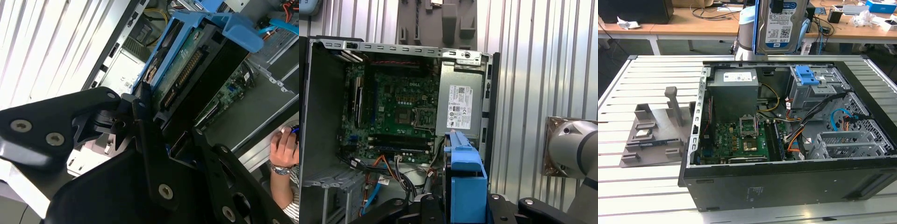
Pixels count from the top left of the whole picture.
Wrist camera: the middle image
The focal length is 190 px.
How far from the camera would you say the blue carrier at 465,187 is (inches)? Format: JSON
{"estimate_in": 4.2}
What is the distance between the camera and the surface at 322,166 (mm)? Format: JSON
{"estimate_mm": 406}
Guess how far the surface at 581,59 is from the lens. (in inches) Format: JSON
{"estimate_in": 19.6}
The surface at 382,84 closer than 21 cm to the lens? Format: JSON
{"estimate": false}
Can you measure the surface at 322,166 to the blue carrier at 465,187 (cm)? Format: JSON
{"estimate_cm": 42.0}
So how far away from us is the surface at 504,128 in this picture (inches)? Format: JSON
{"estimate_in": 19.6}
